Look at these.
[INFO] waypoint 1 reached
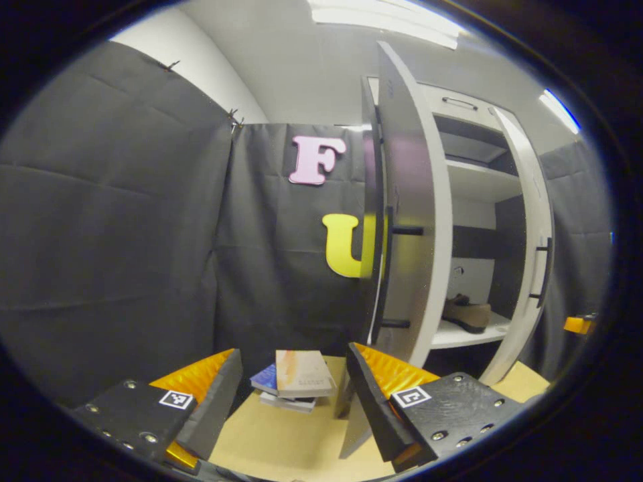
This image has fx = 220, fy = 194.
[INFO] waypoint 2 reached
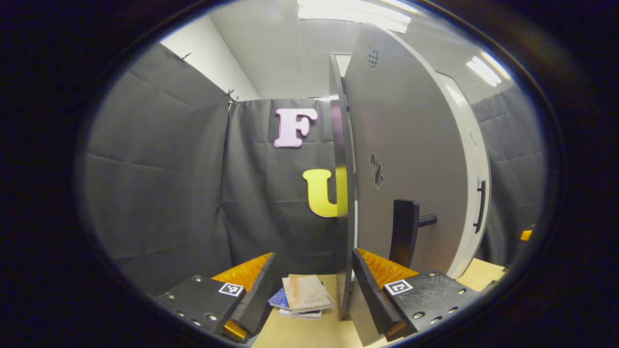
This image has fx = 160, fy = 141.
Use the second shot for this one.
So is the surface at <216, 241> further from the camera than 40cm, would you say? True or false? True
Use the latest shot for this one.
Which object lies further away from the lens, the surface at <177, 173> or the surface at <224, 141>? surface at <224, 141>
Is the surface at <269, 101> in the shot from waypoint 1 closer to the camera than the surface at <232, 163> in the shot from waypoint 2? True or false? False
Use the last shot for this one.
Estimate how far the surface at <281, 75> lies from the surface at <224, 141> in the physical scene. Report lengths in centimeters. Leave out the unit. 176.1
